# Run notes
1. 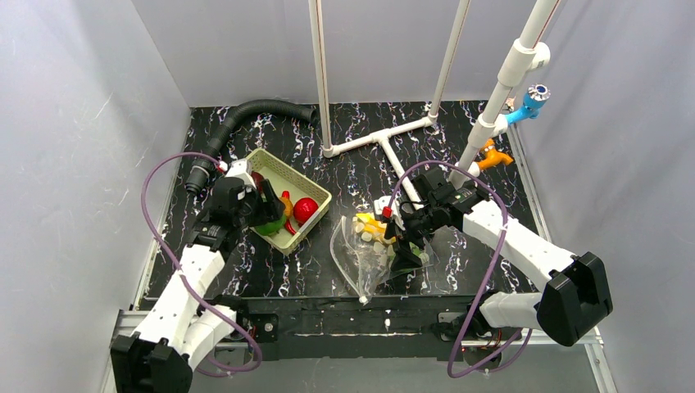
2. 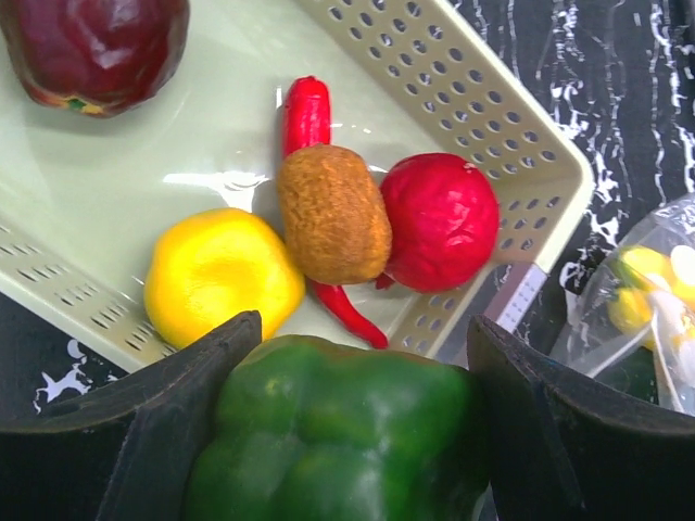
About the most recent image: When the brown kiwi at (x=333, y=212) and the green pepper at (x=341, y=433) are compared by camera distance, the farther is the brown kiwi.
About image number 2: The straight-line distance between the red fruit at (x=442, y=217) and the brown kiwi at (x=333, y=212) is 57 mm.
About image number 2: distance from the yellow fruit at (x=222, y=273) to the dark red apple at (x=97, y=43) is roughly 103 mm
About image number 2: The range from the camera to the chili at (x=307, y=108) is 246 mm.
